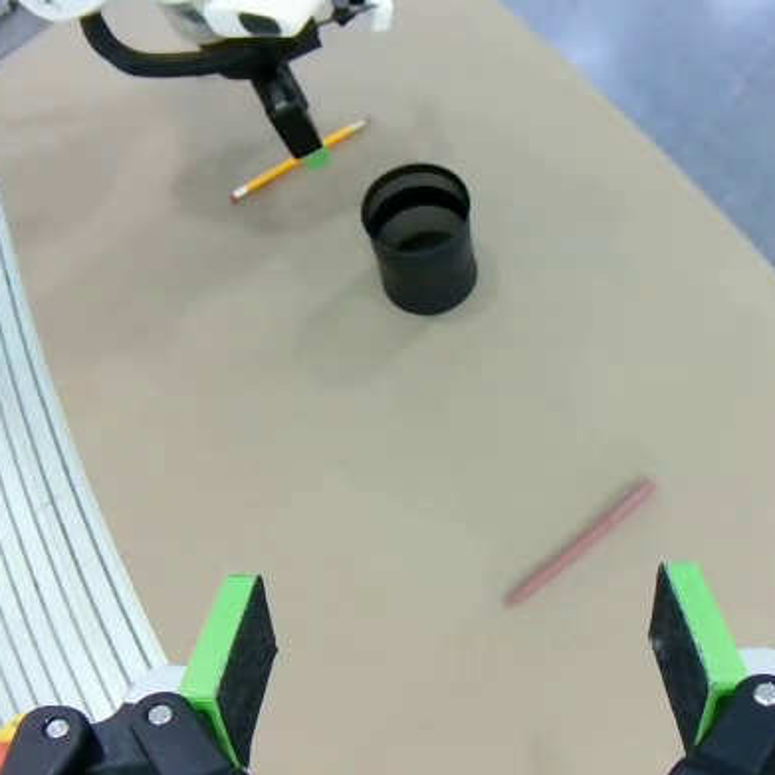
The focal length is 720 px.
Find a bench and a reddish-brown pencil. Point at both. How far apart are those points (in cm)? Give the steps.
Bench: at (213, 405), depth ≈ 58.4 cm
Reddish-brown pencil: at (579, 544), depth ≈ 51.1 cm
Offset in the image plane ≈ 31.0 cm
Depth offset = 58.4 − 51.1 = 7.3 cm
Distance = √(offset in the image plane² + depth offset²) = √(31.0² + 7.3²) = 31.8 cm
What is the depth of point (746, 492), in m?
0.52
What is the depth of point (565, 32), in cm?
197.5
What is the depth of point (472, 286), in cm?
60.2
